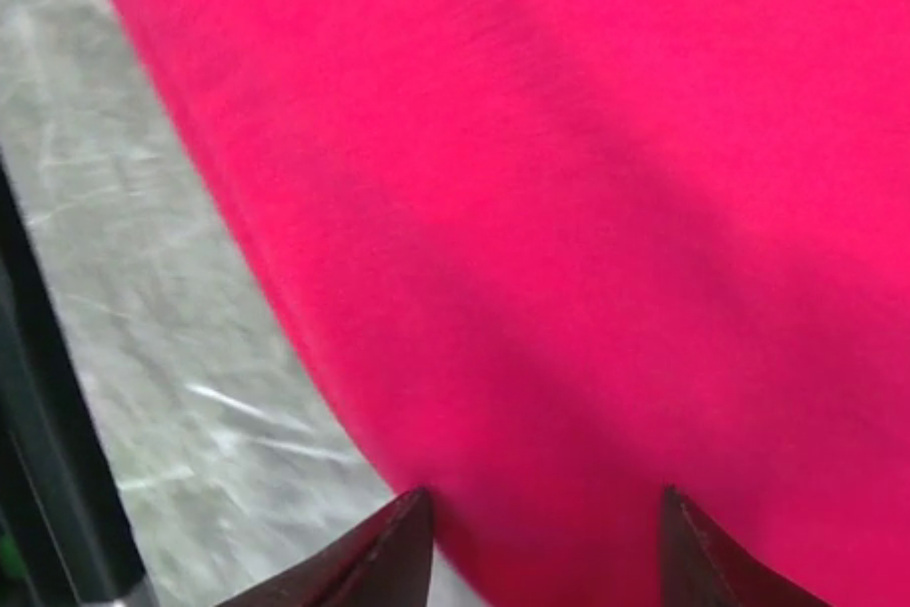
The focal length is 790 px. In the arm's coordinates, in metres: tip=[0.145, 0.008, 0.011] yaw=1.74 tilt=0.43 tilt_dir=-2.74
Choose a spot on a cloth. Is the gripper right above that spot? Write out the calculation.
Cloth: at (799, 230)
Going straight down, the gripper lands at: (542, 501)
Gap right in the image ≈ 0.042 m
Gap up in the image ≈ 0.053 m
Image right, in the arm's axes = (cos(yaw), sin(yaw)) = (cos(1.74), sin(1.74)) = (-0.168, 0.986)
Image up, in the arm's axes = (-sin(yaw), cos(yaw)) = (-0.986, -0.168)
Move = gap right × image right + gap up × image up = 0.042 × (-0.168, 0.986) + 0.053 × (-0.986, -0.168) = (-0.059, 0.033) m
Target = tip + move = (0.145, 0.008) + (-0.059, 0.033) = (0.086, 0.041) m
Length of the move = √((-0.059)² + 0.033²) = 0.068 m
Lined up (within 0.02 m)? 0.068 ≥ 0.02, so no
